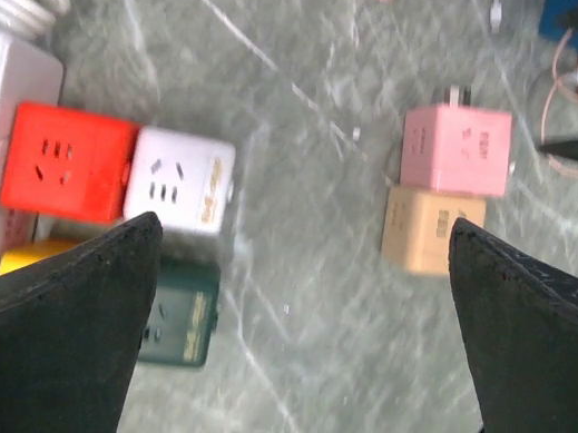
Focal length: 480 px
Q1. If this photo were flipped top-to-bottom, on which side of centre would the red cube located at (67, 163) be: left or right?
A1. Left

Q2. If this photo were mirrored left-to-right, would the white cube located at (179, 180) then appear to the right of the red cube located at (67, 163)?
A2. No

